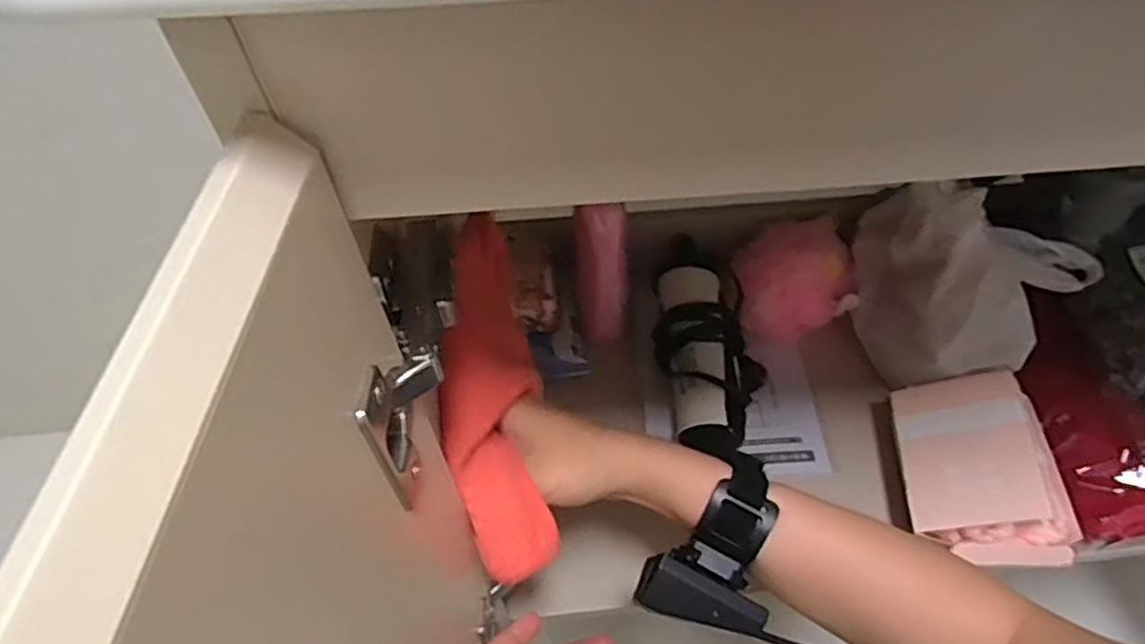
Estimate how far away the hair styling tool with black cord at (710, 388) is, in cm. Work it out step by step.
Edge pixels: (679, 237), (754, 507)
Actual size ≈ 24.0 cm
Size in pixels = √((754 - 679)² + (507 - 237)²) = 280 px
Focal length ≈ 700 px
Distance from the camera = focal length × actual size / size in pixels = 700 × 24.0 / 280 = 60.0 cm
